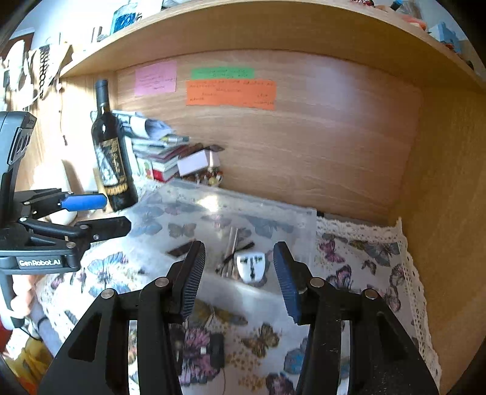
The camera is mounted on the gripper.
[request] How far into the scene is the box at <309, 240>, counting from the camera?
(a) 312 mm
(b) 443 mm
[reply] (a) 312 mm
[request] For a 24 mm opening, is the plug adapter at <252, 267> narrow enough?
(a) No
(b) Yes
[reply] (a) No
[request] Which lies at a shorter distance from the camera: the wine bottle at <112, 161> or the plug adapter at <252, 267>?
(a) the plug adapter
(b) the wine bottle
[reply] (a) the plug adapter
